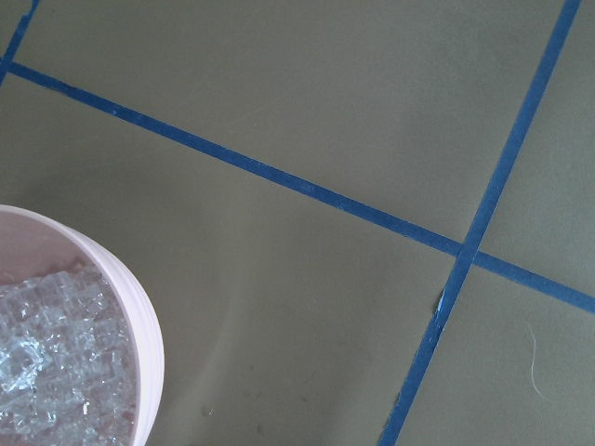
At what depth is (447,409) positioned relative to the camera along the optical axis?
0.290 meters

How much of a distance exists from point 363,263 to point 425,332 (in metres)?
0.063

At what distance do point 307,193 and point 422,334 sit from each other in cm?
12.8

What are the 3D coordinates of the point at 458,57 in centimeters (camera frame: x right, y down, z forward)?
(11.5, -11.9, 31.0)

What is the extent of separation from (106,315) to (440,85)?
0.283 m

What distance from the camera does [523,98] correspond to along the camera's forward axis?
30.1 centimetres

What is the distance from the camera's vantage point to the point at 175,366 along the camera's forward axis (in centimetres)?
31.8

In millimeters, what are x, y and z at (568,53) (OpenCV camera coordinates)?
(189, -118, 300)

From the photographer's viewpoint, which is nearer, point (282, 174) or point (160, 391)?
point (160, 391)

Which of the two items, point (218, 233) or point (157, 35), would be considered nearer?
point (218, 233)

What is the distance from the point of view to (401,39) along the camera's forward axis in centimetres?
31.6

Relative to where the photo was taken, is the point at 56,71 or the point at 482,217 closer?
the point at 482,217

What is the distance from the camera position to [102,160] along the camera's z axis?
0.340 m

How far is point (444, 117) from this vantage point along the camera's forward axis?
307 millimetres

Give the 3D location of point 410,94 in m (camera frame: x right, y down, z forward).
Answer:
(0.081, -0.092, 0.312)

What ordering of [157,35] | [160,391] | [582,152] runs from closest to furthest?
[160,391]
[582,152]
[157,35]

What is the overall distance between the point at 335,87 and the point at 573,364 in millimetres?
251

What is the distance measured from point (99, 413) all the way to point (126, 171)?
0.572ft

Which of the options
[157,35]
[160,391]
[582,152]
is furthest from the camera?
[157,35]

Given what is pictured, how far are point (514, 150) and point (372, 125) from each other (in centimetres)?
10.0

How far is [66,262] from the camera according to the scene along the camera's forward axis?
1.023 ft

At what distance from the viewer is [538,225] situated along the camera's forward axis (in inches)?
11.52

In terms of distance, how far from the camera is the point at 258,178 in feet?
1.056
